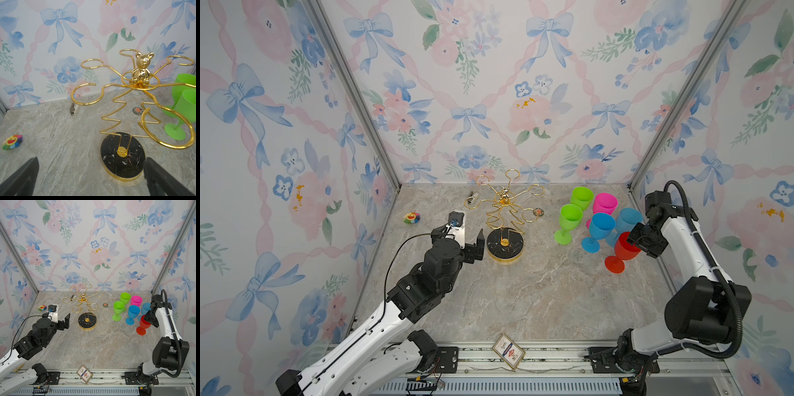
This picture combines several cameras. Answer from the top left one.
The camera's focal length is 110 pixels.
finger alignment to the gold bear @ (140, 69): right 8.9 cm and up 4.8 cm
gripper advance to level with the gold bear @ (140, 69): 13.0 cm
